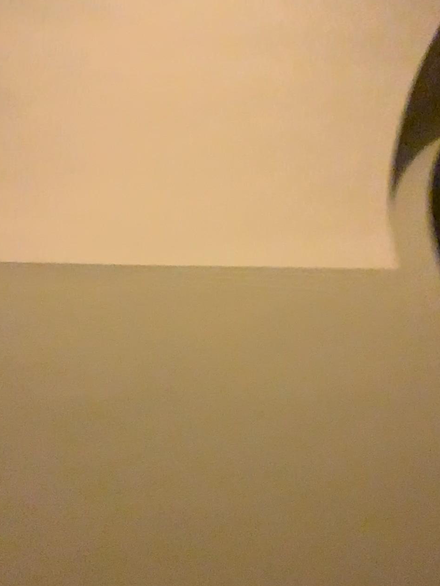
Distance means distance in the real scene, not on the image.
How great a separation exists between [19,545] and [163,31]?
5.37ft

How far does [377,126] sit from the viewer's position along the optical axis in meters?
2.62

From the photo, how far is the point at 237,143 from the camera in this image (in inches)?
96.3

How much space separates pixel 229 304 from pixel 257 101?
76 cm

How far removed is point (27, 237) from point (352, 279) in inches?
38.8

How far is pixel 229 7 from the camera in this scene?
2.48 m

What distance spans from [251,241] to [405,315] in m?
0.52

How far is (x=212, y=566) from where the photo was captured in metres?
1.64

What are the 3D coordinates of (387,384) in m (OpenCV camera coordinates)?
(0.47, 0.26, 2.09)

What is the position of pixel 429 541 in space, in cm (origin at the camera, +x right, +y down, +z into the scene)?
(52, 62, 181)

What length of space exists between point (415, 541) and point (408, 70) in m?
1.66

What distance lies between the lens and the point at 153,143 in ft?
7.74

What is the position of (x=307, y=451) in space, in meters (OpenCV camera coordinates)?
(0.22, 0.41, 1.89)

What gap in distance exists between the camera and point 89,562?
62.2 inches

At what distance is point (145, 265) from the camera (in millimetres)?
2162

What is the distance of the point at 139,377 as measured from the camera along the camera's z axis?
6.28 ft

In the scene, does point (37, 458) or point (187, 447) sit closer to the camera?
point (37, 458)

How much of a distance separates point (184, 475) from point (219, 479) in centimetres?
9

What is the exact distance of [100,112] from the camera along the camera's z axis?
2.33m
